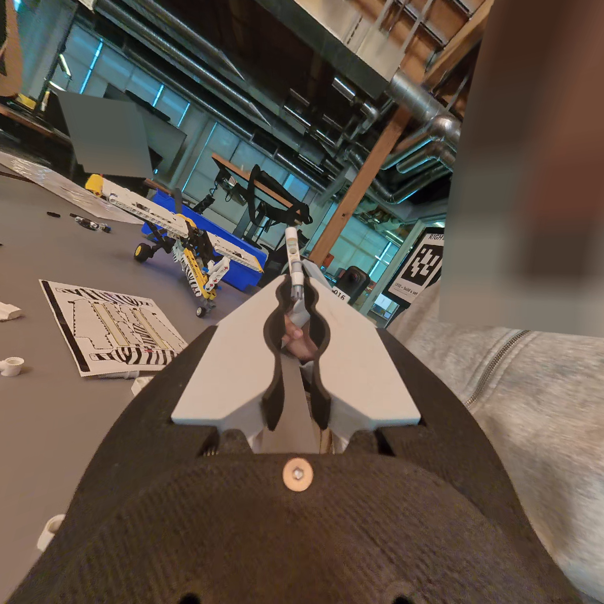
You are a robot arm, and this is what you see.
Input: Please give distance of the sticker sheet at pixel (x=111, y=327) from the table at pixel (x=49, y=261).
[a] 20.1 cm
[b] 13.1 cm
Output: b
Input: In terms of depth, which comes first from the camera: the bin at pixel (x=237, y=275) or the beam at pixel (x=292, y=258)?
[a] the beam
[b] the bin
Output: a
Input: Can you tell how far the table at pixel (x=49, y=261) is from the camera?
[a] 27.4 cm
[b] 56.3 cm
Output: a
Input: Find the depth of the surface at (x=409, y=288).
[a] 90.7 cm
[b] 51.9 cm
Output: a
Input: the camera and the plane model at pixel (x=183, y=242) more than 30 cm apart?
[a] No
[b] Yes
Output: b
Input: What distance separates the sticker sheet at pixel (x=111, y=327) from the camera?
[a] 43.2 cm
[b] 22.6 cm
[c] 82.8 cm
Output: b
